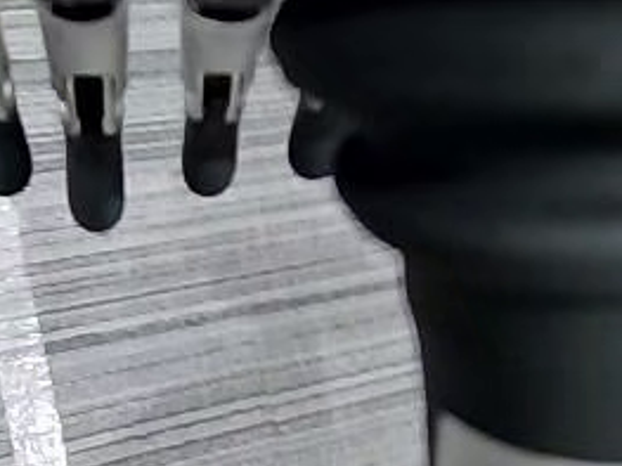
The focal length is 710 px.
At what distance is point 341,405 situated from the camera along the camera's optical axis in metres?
0.644

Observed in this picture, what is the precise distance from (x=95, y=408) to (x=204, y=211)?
197mm

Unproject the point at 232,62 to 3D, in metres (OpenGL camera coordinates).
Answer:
(-0.016, 0.033, -0.146)

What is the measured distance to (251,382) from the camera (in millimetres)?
609

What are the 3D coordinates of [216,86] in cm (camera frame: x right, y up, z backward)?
(-2.0, 3.0, -15.4)

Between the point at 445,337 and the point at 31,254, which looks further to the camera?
the point at 31,254

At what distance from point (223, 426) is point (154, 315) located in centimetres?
11.1

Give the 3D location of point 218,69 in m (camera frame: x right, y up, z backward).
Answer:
(-0.019, 0.032, -0.148)

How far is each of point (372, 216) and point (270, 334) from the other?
22.56 inches

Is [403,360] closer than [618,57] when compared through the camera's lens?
No

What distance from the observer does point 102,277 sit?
0.570 m

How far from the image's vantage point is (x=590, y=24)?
0.048 m

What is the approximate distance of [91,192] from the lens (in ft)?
0.598

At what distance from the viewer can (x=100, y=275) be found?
1.869ft

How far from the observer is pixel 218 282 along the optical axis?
618 mm

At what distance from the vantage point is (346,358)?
660 millimetres

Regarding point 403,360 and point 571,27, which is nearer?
point 571,27

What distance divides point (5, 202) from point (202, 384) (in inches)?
8.67

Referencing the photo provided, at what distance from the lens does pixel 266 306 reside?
2.081 ft

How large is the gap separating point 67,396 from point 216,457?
13.6 centimetres
